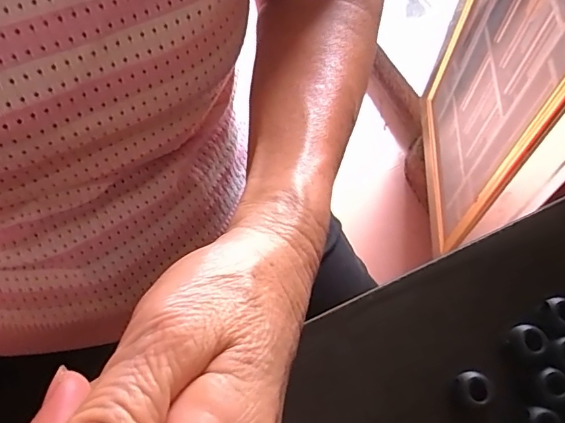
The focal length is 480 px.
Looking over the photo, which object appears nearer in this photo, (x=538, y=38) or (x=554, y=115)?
(x=554, y=115)

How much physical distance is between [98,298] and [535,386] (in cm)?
24.8

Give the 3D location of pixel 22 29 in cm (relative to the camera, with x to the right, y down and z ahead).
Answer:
(-10.7, -7.5, 19.6)

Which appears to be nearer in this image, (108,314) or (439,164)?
(108,314)

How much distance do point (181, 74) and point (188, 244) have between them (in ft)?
0.42

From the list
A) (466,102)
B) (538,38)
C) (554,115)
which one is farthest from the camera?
(466,102)

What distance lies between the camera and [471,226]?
0.74 meters

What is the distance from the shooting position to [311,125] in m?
0.22

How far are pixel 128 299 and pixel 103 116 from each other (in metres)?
0.13

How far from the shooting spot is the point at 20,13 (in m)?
0.19

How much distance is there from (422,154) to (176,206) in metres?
0.85

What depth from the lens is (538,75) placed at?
574 millimetres

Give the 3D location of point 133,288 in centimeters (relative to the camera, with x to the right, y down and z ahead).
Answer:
(-9.8, 5.0, 31.3)

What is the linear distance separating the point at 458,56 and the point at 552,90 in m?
0.38

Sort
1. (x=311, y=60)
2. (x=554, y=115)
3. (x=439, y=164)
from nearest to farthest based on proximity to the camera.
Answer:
(x=311, y=60)
(x=554, y=115)
(x=439, y=164)

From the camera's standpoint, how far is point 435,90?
98.3 centimetres

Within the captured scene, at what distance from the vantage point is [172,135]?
278mm

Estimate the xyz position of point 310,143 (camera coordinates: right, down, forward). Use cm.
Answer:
(1.3, -3.1, 21.4)

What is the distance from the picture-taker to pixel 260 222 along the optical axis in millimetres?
178

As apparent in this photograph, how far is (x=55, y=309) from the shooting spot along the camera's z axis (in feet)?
1.00

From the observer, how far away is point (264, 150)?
0.22m

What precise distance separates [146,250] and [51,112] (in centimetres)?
11.7

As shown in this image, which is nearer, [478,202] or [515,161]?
[515,161]
